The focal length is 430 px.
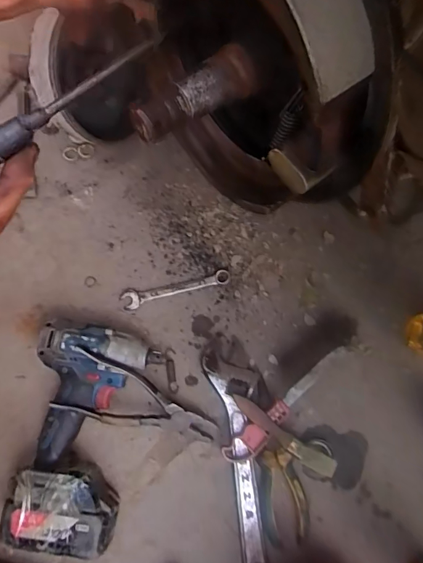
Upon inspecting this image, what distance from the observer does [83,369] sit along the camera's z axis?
0.51 meters

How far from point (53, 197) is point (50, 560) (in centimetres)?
45.8

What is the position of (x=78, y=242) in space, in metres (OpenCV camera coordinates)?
(-0.183, -0.054, 0.594)

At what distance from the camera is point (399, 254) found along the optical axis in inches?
23.25

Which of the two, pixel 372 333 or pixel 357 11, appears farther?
pixel 372 333

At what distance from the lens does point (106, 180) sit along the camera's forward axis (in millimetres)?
616

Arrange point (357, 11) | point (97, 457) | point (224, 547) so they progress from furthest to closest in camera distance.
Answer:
point (97, 457) > point (224, 547) > point (357, 11)

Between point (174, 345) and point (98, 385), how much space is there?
10.8 centimetres

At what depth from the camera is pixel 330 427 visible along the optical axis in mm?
547

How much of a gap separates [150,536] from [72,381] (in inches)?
8.00

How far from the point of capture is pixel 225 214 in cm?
60.4

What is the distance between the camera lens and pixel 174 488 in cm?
52.7

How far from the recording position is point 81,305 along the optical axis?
1.911 ft

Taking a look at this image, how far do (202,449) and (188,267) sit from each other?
0.23 m

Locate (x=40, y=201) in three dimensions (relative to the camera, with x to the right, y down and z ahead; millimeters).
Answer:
(-238, -111, 603)

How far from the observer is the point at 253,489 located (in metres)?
0.52

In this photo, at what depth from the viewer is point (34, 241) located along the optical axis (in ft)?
1.94

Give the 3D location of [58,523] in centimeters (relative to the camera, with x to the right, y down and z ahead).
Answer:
(-16.0, 25.3, 45.4)

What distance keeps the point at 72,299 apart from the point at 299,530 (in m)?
0.40

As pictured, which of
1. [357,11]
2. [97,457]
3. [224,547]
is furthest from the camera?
[97,457]

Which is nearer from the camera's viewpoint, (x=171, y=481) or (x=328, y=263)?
(x=171, y=481)

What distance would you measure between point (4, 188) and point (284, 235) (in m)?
0.43

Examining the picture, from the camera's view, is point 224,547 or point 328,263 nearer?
point 224,547
